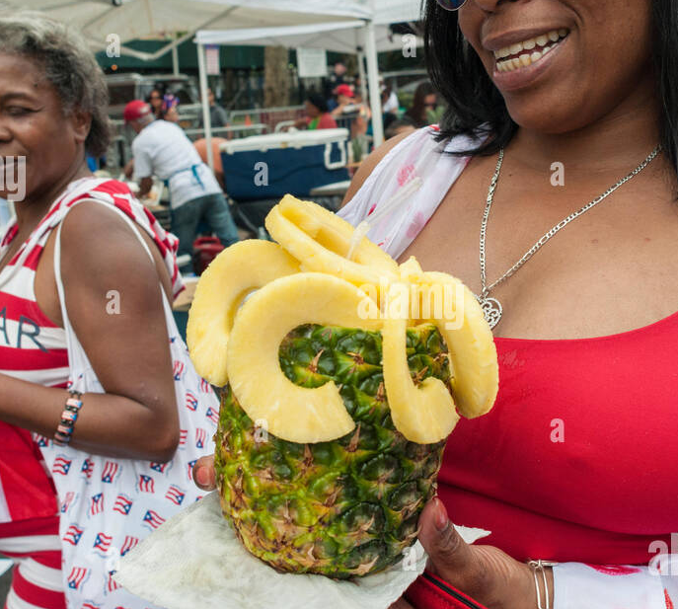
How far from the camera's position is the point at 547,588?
118 centimetres

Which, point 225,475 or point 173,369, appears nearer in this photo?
point 225,475

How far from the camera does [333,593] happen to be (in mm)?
1072

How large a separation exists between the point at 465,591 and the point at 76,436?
1.30m

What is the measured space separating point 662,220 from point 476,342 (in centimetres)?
52

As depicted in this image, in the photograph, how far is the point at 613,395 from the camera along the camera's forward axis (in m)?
1.17

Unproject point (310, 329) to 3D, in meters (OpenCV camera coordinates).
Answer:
(-0.03, 0.03, 1.04)

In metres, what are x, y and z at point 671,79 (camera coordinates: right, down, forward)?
(0.53, -0.36, 1.34)

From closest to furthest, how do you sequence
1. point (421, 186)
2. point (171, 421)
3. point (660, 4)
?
point (660, 4) < point (421, 186) < point (171, 421)

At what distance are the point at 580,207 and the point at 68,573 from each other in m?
1.52

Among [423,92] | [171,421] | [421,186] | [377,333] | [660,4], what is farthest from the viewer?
[423,92]

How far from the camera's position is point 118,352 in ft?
7.22

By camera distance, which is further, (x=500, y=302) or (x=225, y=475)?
(x=500, y=302)

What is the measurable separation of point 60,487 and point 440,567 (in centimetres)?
138

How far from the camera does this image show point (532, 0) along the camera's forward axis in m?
1.34

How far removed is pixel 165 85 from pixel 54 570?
20986 mm

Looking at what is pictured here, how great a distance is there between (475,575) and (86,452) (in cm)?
138

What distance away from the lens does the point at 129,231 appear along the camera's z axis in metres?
2.28

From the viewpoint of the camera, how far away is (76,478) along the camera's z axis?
2220 mm

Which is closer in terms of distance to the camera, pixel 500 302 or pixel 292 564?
pixel 292 564

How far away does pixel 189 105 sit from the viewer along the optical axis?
80.8ft

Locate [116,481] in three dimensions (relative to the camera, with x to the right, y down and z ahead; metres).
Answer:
(-0.58, 0.46, 2.24)

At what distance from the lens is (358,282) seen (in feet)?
3.42
